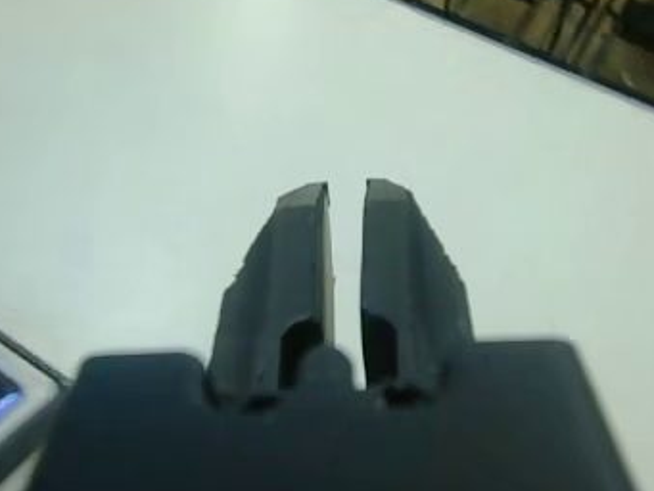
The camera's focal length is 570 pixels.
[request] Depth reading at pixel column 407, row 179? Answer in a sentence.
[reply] In camera coordinates, pixel column 407, row 179 has a depth of 36.6 cm.
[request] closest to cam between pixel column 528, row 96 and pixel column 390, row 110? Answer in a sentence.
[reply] The nearer to the camera, of pixel column 528, row 96 and pixel column 390, row 110, is pixel column 390, row 110.
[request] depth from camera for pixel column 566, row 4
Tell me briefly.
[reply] Pixel column 566, row 4 sits 240.3 cm from the camera.
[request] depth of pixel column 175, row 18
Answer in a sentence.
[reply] In this image, the depth of pixel column 175, row 18 is roughly 46.3 cm.
